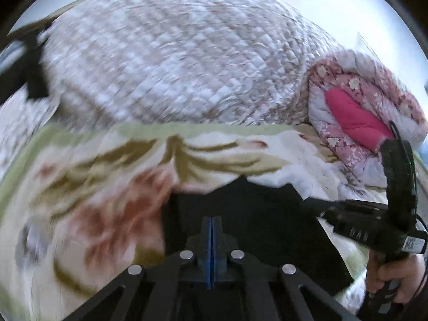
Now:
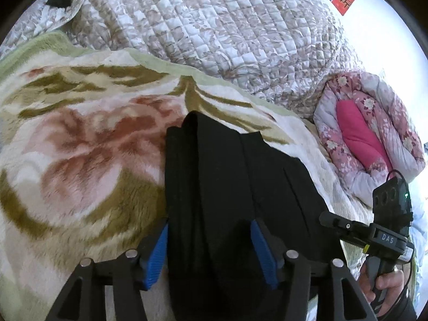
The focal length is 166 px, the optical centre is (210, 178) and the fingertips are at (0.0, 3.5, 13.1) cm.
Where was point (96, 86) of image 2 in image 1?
[99, 177]
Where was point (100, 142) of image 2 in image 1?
[116, 227]
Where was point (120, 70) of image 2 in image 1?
[115, 153]
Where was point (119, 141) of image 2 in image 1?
[129, 223]
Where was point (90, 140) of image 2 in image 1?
[110, 226]
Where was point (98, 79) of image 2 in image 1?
[99, 169]
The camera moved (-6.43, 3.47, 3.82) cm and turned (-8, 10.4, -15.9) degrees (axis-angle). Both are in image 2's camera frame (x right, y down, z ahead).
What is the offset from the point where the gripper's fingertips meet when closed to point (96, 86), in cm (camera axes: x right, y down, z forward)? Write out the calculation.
Match in image 1: (99, 177)
Lens distortion: too large to triangulate
Estimated depth ≈ 16.4 cm
Right of the camera ≈ -15.9 cm
Down from the camera ≈ -12.8 cm
Offset = (right, down, depth) - fingertips = (-15.9, -12.8, 16.4) - (0.0, 3.5, 13.1) = (-15.9, -16.3, 3.3) cm
If I closed now, would that point be between the fingertips? no
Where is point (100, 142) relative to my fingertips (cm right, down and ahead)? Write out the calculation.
Match in image 1: (116, 227)
Lens distortion: too large to triangulate
Estimated depth ≈ 13.9 cm
Right of the camera ≈ -11.2 cm
Down from the camera ≈ -3.6 cm
Offset = (right, down, depth) - fingertips = (-11.2, -3.6, 13.9) - (0.0, 3.5, 13.1) = (-11.2, -7.1, 0.8) cm
If I closed now, would that point be between the fingertips? no
